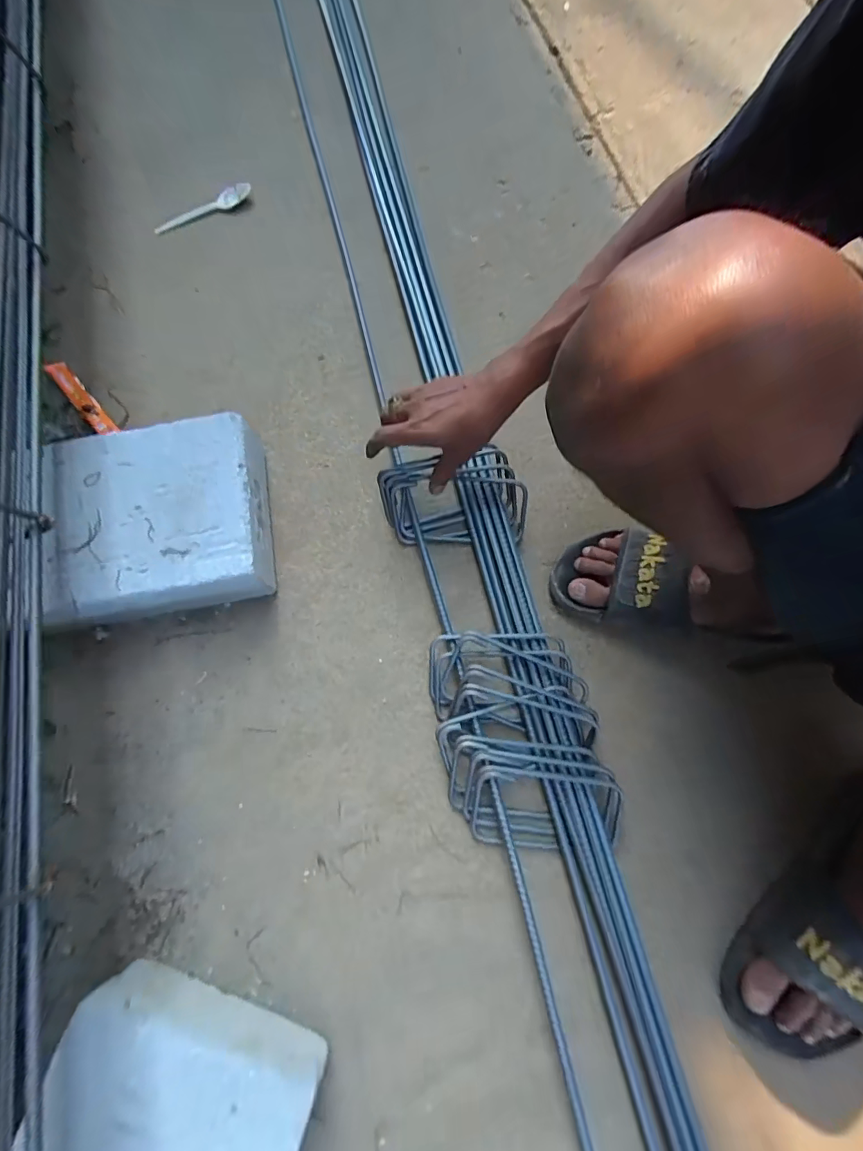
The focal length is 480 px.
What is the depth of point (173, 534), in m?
0.49
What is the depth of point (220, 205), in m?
0.72
